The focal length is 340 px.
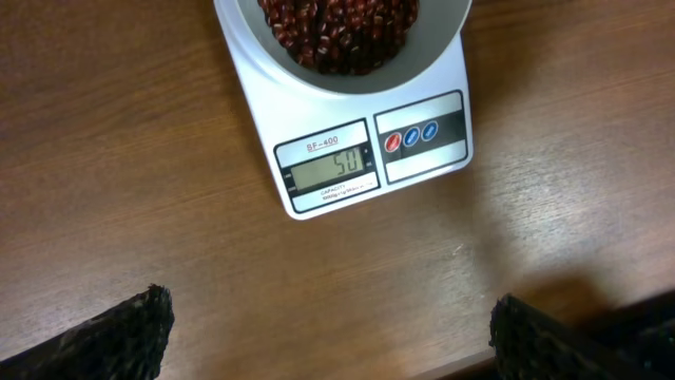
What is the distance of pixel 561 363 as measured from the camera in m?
0.070

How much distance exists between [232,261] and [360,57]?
182mm

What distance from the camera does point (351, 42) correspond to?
20.1cm

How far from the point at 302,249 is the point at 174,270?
102mm

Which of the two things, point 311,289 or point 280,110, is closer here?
point 280,110

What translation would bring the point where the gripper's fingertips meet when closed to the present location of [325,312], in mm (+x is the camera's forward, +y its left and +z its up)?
(207, 11, -74)

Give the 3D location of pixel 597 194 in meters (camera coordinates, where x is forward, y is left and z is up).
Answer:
(0.317, -0.242, -0.004)

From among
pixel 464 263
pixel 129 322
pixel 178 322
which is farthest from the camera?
pixel 464 263

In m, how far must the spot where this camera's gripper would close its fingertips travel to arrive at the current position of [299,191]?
0.161

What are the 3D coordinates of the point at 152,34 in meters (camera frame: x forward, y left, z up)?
(0.225, 0.124, 0.104)

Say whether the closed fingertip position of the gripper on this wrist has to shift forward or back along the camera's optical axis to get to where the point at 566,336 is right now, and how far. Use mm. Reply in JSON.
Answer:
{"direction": "back", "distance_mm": 25}

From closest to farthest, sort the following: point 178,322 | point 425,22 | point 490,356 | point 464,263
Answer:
point 425,22
point 178,322
point 464,263
point 490,356

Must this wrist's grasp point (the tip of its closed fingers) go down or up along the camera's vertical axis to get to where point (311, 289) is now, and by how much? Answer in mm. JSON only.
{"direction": "down", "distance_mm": 51}

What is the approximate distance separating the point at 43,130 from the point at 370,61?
0.733 ft

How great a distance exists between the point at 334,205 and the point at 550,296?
24.8cm

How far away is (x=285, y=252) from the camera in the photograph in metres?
0.281

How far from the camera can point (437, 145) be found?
259 mm

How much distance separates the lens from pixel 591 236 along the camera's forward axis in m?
0.329

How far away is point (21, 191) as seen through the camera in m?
0.237

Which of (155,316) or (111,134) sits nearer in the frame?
(155,316)

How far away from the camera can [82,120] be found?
232mm

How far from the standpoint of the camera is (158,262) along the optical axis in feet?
0.871

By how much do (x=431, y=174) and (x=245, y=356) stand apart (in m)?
0.224

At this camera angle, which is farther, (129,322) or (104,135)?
(104,135)

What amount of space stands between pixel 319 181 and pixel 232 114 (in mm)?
78

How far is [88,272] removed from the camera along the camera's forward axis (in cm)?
25.8

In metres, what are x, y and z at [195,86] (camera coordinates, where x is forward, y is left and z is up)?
(0.238, 0.100, 0.073)
